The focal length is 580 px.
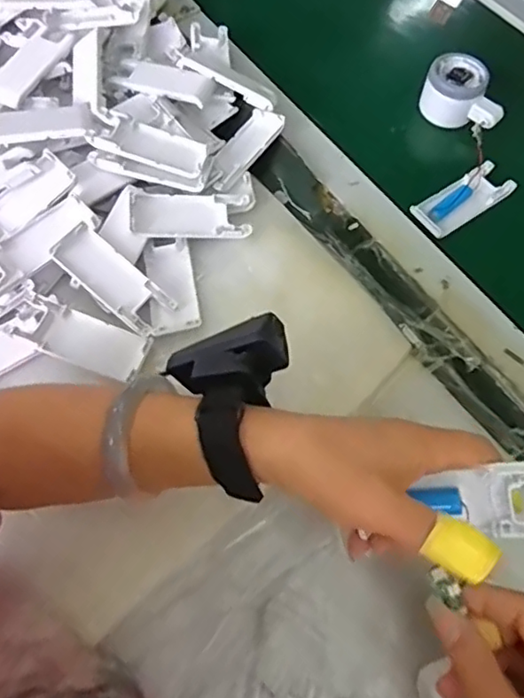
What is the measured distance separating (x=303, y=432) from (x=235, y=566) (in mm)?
153

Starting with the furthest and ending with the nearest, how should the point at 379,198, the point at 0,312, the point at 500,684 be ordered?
the point at 379,198
the point at 0,312
the point at 500,684

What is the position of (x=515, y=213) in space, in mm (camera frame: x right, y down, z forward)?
(257, -138, 566)

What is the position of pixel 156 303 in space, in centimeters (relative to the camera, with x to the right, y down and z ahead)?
(-8.5, -3.9, 46.8)

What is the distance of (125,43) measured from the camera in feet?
1.82

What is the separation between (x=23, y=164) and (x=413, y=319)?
35.7 centimetres

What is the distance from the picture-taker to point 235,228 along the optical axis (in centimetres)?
49.6

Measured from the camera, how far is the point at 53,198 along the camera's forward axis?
485 mm

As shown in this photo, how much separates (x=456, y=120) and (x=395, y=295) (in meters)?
0.22

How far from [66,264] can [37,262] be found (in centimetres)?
2.4

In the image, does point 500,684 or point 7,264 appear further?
point 7,264

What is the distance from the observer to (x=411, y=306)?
487 millimetres

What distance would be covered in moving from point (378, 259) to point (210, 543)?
0.871ft

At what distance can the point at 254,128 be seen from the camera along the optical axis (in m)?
0.55

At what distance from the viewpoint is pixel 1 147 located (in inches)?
19.05

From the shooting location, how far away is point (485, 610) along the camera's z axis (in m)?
0.33

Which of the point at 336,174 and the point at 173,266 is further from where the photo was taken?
the point at 336,174

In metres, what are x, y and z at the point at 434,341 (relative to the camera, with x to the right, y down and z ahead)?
(0.142, -0.008, 0.476)

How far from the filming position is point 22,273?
45.7 centimetres

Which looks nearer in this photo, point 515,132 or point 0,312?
point 0,312

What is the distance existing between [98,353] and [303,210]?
0.22 metres

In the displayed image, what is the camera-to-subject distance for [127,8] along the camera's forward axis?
554 mm

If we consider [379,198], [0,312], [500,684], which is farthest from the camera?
[379,198]
